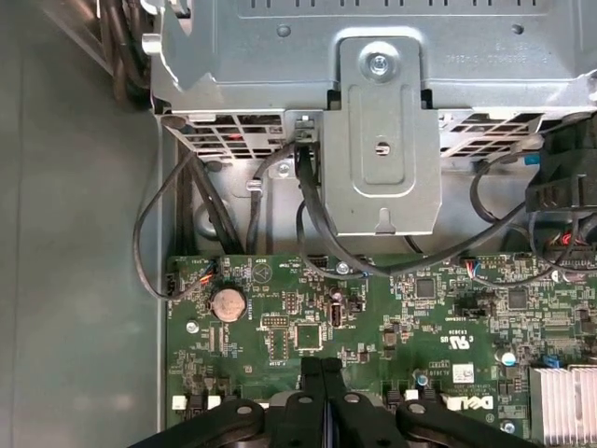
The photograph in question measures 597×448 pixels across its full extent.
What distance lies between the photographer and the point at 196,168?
0.780ft

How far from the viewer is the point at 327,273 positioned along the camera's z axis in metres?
0.230

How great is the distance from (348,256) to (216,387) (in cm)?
12.2

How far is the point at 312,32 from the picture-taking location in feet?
0.511

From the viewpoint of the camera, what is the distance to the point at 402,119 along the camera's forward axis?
0.154 metres

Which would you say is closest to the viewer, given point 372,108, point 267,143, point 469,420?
point 469,420

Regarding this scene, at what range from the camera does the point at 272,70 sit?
0.509 ft

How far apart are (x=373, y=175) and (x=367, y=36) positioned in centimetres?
6.0

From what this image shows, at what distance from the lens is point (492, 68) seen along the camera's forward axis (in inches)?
6.11

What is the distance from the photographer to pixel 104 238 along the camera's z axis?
6.46 inches

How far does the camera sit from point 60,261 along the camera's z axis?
0.133 m

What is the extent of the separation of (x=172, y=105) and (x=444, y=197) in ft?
0.594

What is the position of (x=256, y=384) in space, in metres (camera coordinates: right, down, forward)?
(-0.025, 0.096, 0.229)

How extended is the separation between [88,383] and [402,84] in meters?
0.179

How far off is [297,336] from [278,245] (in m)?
0.060

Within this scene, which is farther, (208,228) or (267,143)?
(208,228)

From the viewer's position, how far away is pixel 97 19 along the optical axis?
15.3 centimetres

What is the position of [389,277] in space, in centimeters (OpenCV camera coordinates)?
(5.8, 3.1, 23.2)

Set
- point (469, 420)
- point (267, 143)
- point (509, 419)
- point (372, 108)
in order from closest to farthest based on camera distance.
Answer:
point (469, 420) < point (372, 108) < point (267, 143) < point (509, 419)

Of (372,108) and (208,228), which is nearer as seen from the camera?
(372,108)

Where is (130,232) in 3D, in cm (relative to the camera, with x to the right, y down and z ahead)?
(-8.6, 0.2, 19.0)

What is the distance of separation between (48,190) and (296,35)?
0.114 meters
